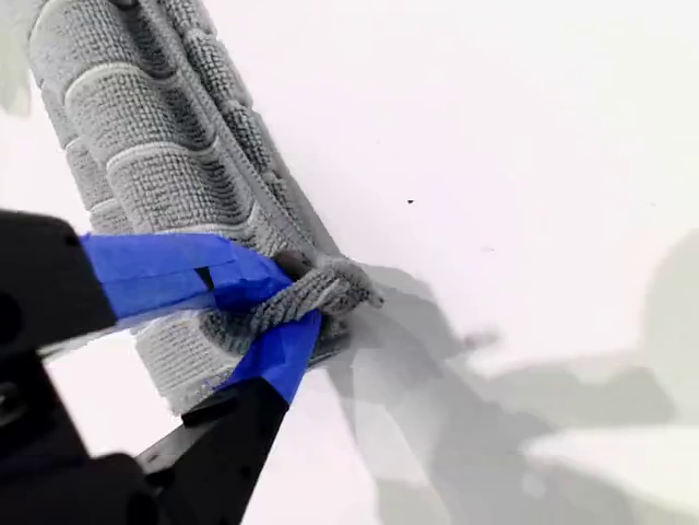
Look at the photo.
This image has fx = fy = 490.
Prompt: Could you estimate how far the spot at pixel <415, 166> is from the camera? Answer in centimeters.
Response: around 14.2 cm

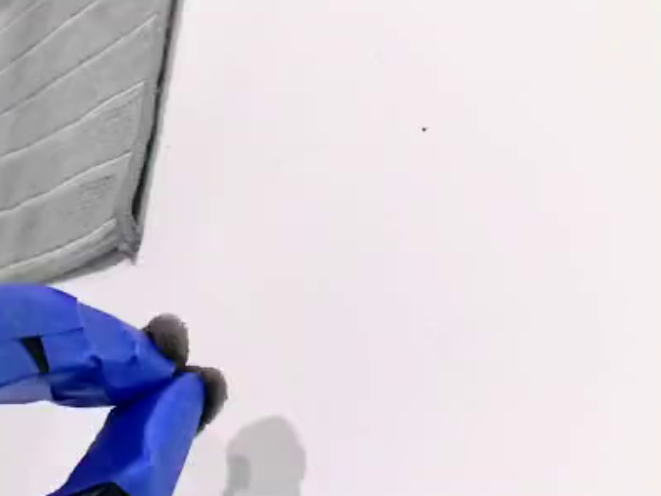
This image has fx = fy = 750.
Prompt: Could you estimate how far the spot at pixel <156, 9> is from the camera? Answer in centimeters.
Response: around 25.3 cm

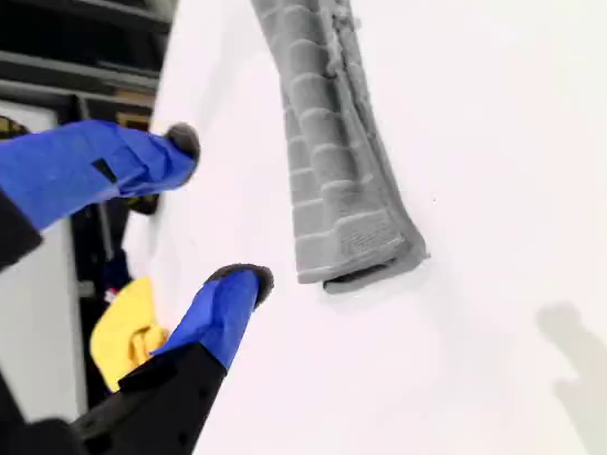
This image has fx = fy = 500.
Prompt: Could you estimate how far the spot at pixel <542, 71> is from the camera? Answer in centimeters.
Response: around 23.1 cm

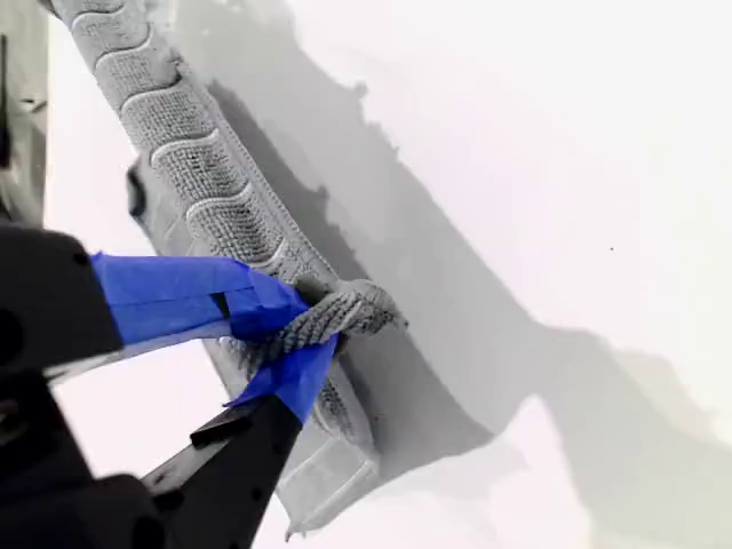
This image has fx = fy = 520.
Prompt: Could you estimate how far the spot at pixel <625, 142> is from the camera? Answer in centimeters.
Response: around 14.1 cm

